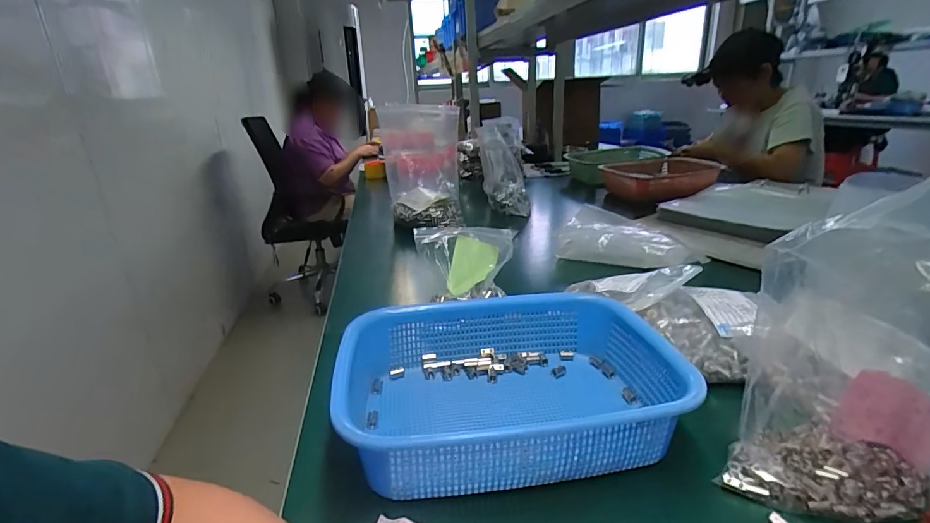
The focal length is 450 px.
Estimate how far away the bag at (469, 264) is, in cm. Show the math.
Edges: (415, 247), (513, 247)
Actual span: about 13.8 cm
Apparent span = 513 - 415 = 98 px
Distance from the camera = focal length * actual span / apparent span = 450 * 13.8 / 98 = 63.4 cm
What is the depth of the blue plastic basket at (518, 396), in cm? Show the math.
Edges: (330, 415), (705, 379)
Actual span: about 33.6 cm
Apparent span = sqrt((705 - 330)^2 + (415 - 379)^2) = 377 px
Distance from the camera = focal length * actual span / apparent span = 450 * 33.6 / 377 = 40.1 cm
